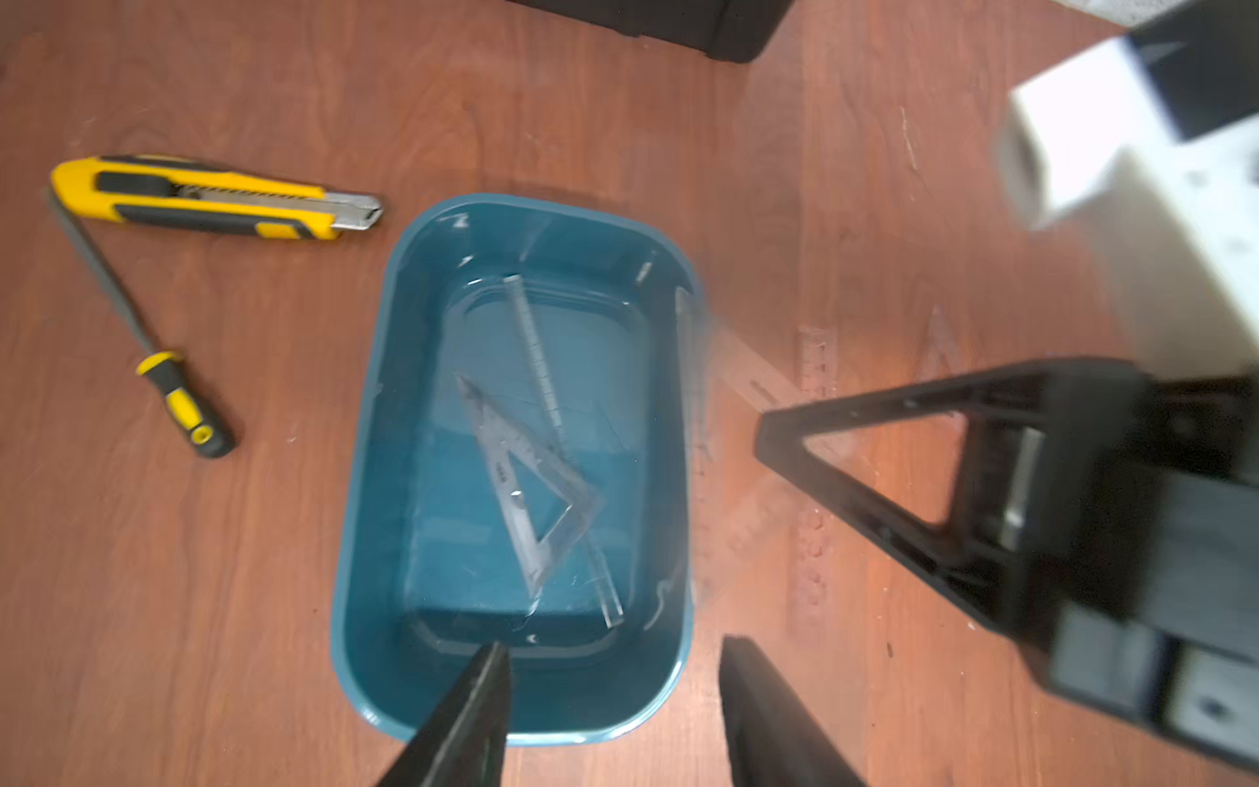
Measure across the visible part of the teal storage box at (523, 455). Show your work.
Real span ≈ 24.1 cm
Endpoints: (510, 649), (541, 201)
Span in the image = √((541 - 510)² + (649 - 201)²) = 449 px
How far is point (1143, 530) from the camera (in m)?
0.084
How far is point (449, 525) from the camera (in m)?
0.264
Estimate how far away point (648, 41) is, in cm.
34.1
